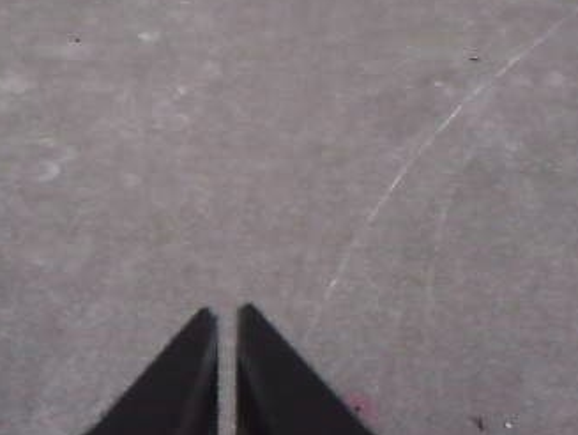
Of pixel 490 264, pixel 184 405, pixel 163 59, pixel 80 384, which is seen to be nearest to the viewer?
pixel 184 405

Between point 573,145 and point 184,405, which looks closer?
point 184,405

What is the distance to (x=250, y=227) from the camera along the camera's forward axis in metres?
0.322

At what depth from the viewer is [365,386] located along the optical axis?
268mm

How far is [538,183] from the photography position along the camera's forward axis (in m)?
0.366

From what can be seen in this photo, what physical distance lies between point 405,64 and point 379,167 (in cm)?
10.4

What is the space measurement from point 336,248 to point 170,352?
0.703ft

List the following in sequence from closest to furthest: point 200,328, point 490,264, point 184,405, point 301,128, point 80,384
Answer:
point 184,405 → point 200,328 → point 80,384 → point 490,264 → point 301,128

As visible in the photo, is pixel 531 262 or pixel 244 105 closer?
pixel 531 262

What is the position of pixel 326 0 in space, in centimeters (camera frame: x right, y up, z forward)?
(2.4, 13.8, 50.1)

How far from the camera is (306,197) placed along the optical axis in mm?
341

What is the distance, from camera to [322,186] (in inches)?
13.71

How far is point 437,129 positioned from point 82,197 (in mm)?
175

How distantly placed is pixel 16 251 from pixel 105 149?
0.074 metres

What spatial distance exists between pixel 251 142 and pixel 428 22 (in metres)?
0.179

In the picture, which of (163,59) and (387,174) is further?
(163,59)

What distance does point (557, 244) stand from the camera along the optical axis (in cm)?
33.4

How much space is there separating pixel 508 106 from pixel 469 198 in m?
0.089

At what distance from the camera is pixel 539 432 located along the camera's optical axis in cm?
26.2

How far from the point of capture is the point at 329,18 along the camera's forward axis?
0.482 metres

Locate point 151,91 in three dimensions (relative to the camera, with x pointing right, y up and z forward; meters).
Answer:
(-0.070, 0.064, 0.398)

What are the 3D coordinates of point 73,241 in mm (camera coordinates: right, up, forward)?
(-84, -9, 306)

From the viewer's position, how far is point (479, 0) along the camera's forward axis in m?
0.521
